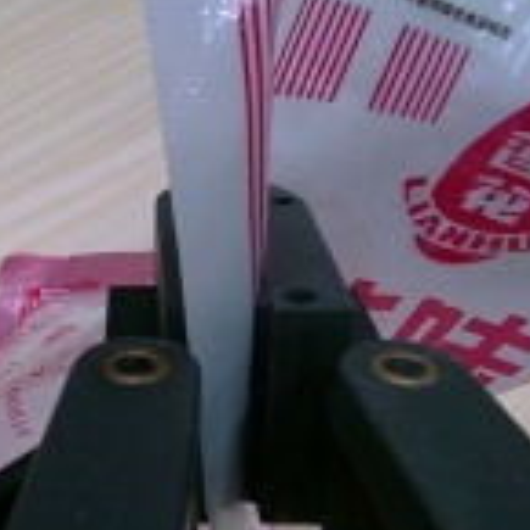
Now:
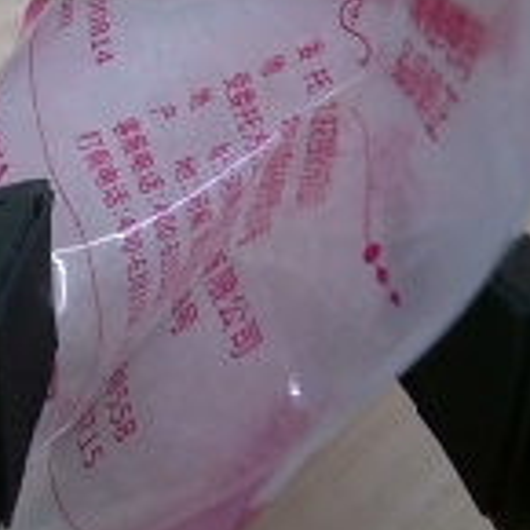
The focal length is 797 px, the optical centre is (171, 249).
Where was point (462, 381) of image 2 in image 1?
on the gripper
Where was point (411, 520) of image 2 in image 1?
out of view
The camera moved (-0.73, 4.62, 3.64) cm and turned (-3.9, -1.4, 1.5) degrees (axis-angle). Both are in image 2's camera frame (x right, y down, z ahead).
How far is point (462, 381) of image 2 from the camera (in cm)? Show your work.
In image 1: it moves with the camera, so can't triangulate
Depth by eye ≈ 8.4 cm
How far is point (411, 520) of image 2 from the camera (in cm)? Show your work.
In image 1: out of view, so can't triangulate
Depth by eye ≈ 13.8 cm
